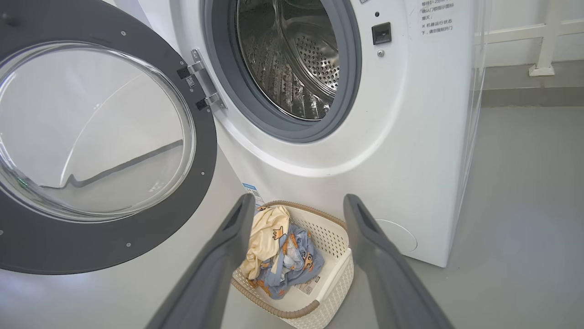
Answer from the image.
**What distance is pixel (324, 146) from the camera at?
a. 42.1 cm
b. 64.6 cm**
a.

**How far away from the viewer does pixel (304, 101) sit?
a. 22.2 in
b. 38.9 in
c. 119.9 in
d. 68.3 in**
a.

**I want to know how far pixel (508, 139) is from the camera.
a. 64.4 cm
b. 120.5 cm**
a.

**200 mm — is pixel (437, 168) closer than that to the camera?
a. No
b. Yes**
a.

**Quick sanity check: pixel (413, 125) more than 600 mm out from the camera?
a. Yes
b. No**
b.

